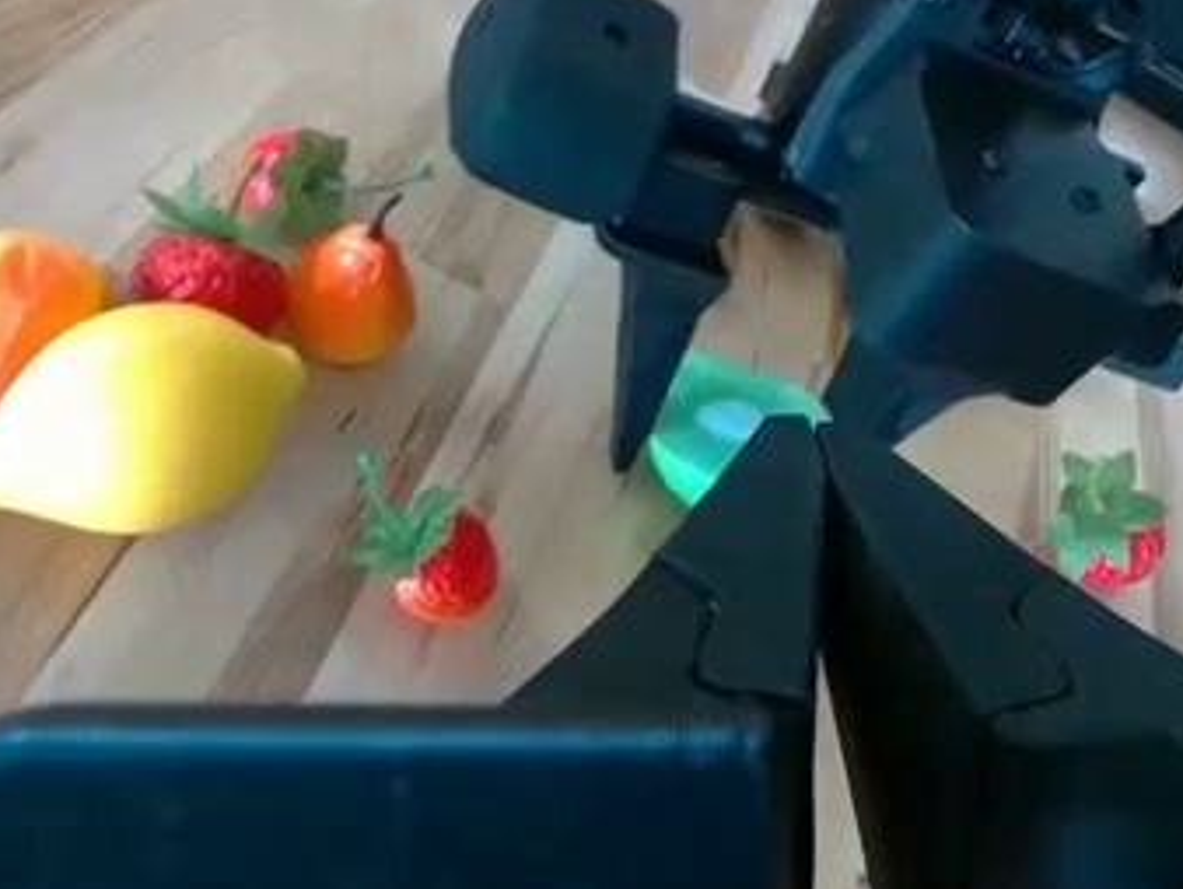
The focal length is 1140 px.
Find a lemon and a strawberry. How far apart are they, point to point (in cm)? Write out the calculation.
Lemon: at (120, 442), depth ≈ 20.2 cm
Strawberry: at (425, 544), depth ≈ 23.7 cm
Difference across the image ≈ 5.3 cm
Depth difference = 23.7 − 20.2 = 3.5 cm
Straight-line distance = √(difference across the image² + depth difference²) = √(5.3² + 3.5²) = 6.4 cm
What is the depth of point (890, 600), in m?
0.074
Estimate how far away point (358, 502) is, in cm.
25.3
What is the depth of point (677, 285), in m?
0.247
